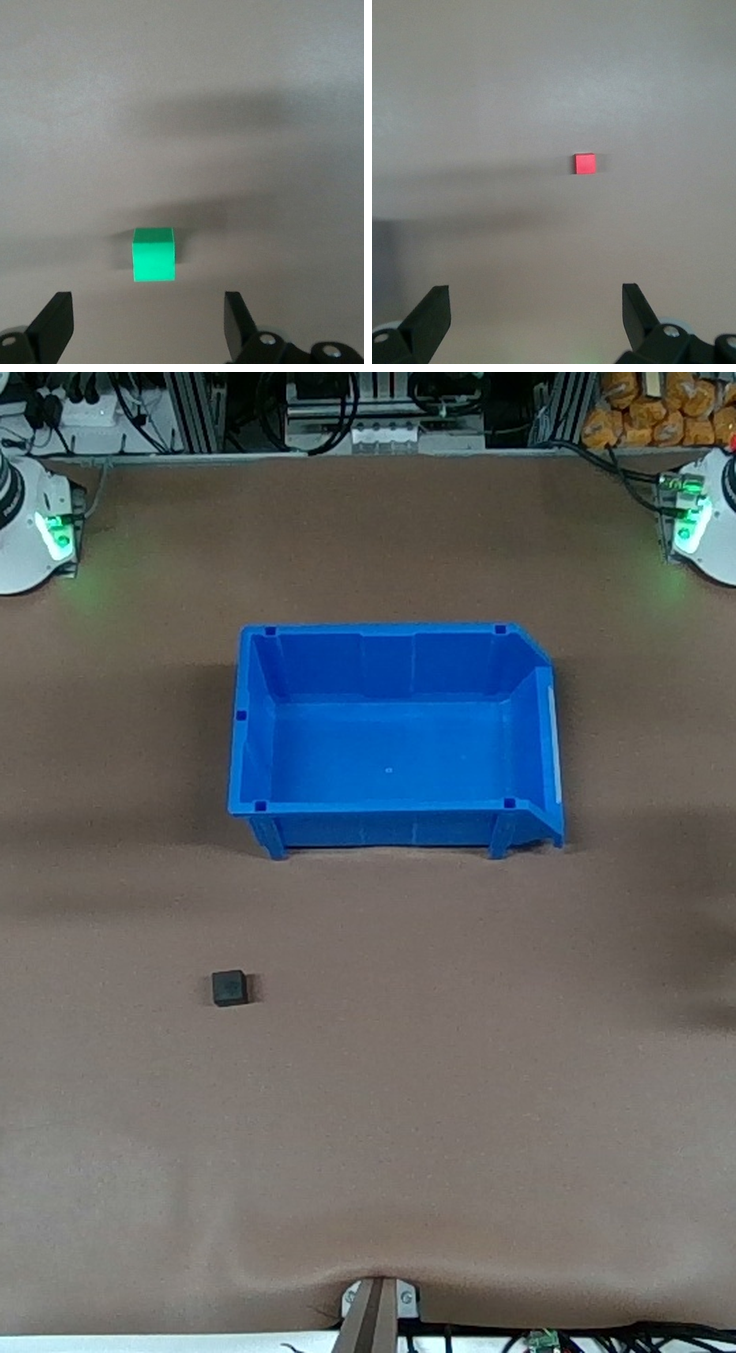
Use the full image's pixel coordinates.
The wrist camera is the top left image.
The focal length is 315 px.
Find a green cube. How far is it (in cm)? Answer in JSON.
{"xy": [153, 253], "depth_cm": 25.2}
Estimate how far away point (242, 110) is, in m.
0.262
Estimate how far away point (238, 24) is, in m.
0.244
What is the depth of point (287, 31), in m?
0.246
